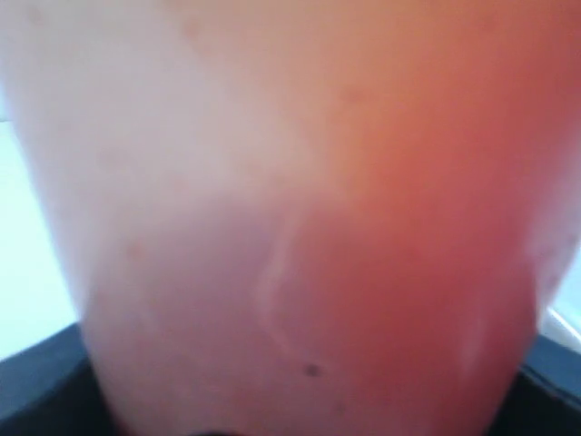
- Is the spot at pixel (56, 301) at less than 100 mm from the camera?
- no
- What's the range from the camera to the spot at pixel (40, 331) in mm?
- 200 mm
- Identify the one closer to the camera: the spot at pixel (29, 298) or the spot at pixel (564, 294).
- the spot at pixel (29, 298)
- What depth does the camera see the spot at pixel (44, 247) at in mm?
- 245 mm
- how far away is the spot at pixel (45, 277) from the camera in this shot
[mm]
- 227 mm
